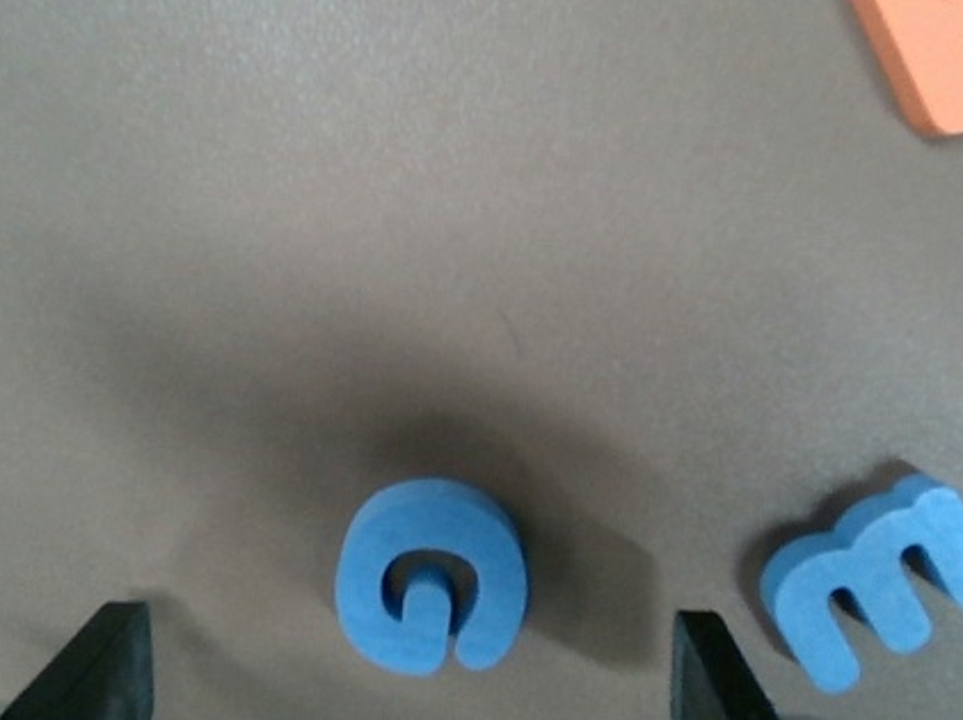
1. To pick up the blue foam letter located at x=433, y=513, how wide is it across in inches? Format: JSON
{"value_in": 1.2}
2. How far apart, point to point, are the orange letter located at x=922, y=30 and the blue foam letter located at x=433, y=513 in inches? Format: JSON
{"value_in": 4.2}
